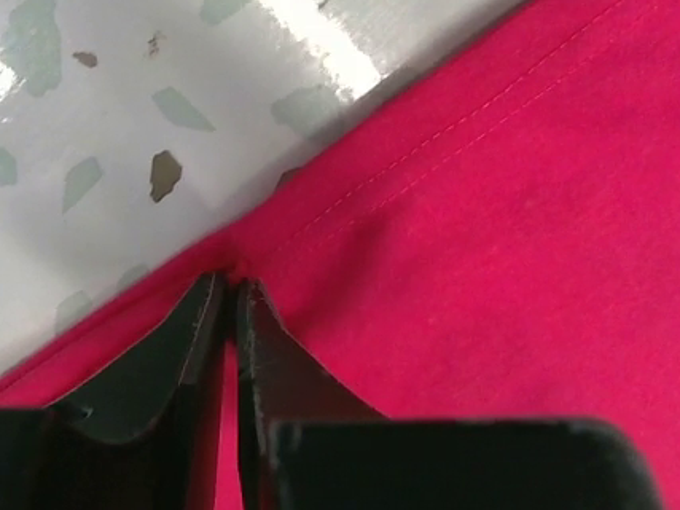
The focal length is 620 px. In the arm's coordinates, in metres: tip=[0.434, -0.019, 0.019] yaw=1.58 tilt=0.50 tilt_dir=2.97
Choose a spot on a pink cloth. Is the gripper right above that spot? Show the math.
Pink cloth: pixel (532, 241)
Where the gripper would land: (229, 276)
Error right in the picture: about 0.078 m
Error up in the picture: about 0.007 m
Picture right, in the arm's axes = (cos(yaw), sin(yaw)) = (cos(1.58), sin(1.58)) = (-0.009, 1.000)
Picture up, in the arm's axes = (-sin(yaw), cos(yaw)) = (-1.000, -0.009)
Move = error right * picture right + error up * picture up = 0.078 * (-0.009, 1.000) + 0.007 * (-1.000, -0.009) = (-0.008, 0.078) m
Target = tip + move = (0.434, -0.019) + (-0.008, 0.078) = (0.426, 0.059) m
Length of the move = sqrt((-0.008)^2 + 0.078^2) = 0.078 m
Lined up (within 0.02 m)? 0.078 >= 0.02, so no
